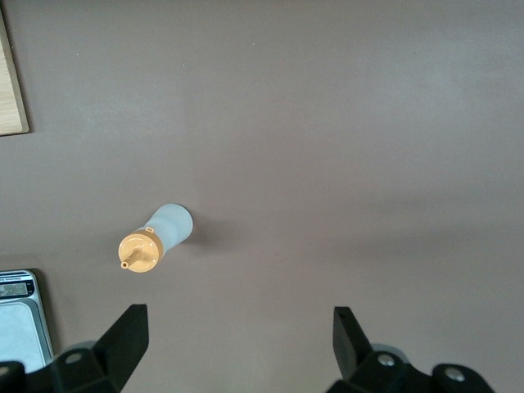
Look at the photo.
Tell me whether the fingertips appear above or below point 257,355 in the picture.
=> Above
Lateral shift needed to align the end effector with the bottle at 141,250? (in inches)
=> 5.7 in left
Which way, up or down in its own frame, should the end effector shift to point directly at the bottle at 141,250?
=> Down
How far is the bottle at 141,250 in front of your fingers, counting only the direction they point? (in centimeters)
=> About 24.0 cm
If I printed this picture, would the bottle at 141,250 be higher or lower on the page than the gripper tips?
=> Higher
